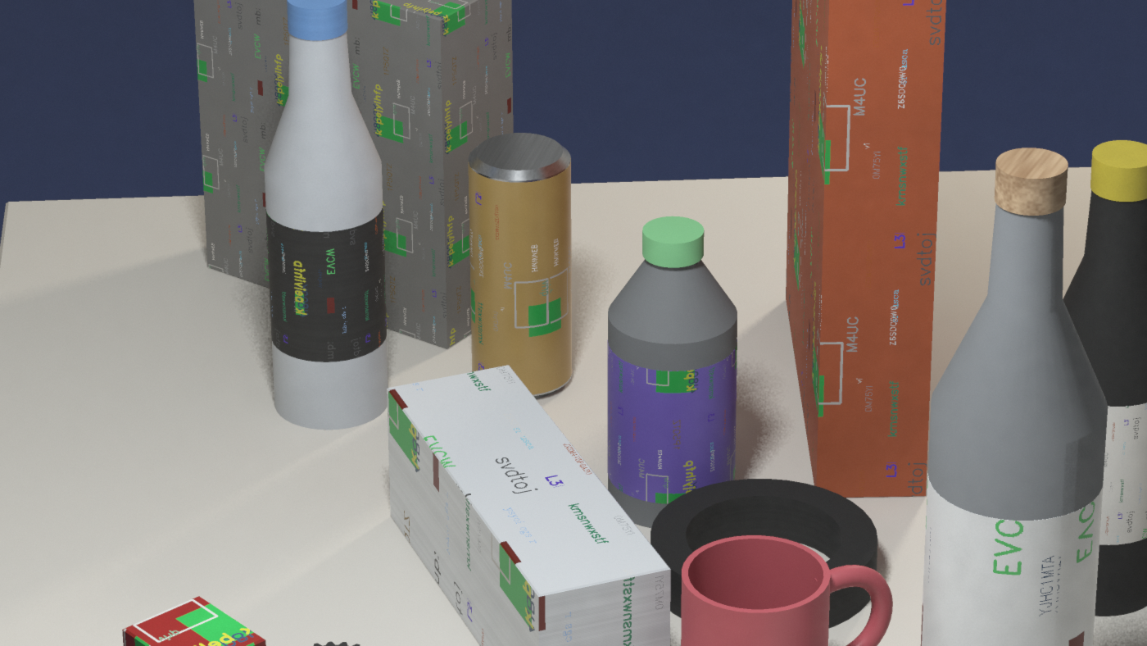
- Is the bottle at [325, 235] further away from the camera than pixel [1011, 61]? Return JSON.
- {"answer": false}
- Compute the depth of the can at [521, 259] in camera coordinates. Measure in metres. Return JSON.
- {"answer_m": 2.11}
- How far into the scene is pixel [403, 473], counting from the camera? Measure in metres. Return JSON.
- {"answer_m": 2.02}
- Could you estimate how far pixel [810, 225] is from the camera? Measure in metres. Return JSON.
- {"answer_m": 2.07}
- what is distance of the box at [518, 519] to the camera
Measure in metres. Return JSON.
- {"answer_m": 1.90}
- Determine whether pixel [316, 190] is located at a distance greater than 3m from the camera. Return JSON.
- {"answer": false}
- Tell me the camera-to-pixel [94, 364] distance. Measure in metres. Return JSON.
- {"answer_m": 2.19}
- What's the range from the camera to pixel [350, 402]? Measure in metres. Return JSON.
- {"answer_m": 2.13}
